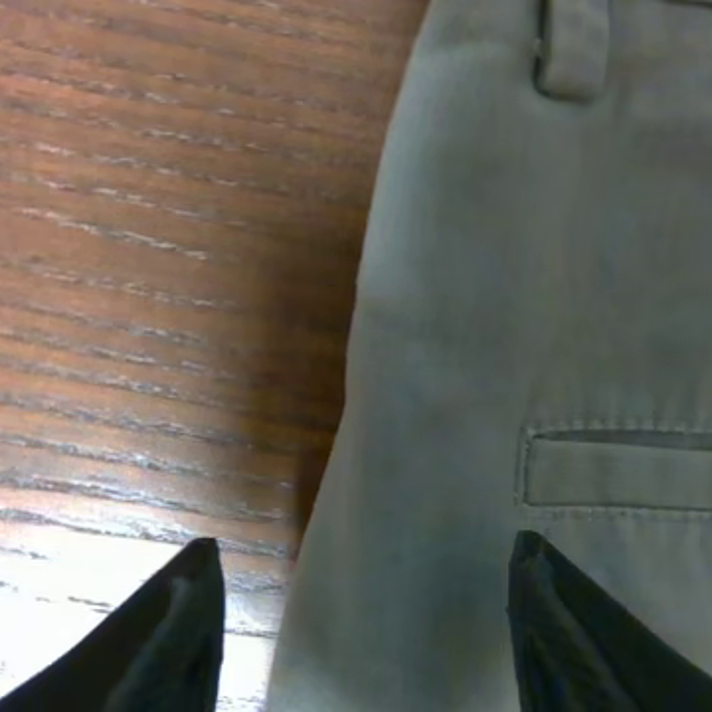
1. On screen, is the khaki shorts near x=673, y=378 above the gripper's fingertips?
Yes.
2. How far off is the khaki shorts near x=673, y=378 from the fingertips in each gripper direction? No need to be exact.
Right by 6cm / up by 2cm / forward by 3cm.
